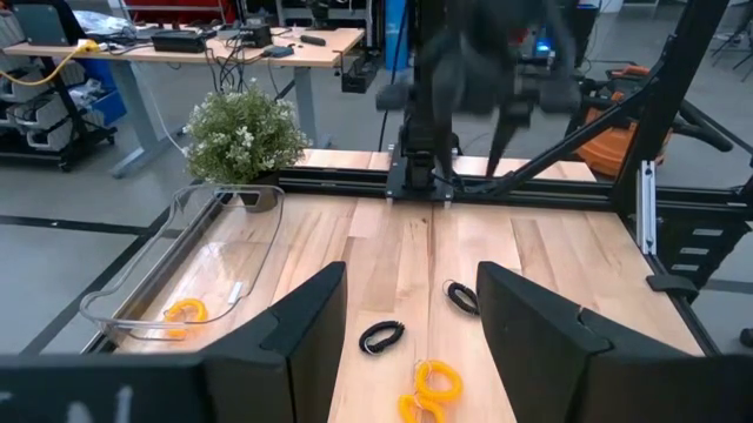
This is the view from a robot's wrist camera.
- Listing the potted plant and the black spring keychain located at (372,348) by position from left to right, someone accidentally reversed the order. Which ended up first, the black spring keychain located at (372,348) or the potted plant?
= the black spring keychain
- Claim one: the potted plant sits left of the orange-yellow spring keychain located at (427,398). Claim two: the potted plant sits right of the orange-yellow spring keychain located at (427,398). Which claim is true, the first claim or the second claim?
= the first claim
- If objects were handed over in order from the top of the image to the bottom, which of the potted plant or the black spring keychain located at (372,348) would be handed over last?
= the black spring keychain
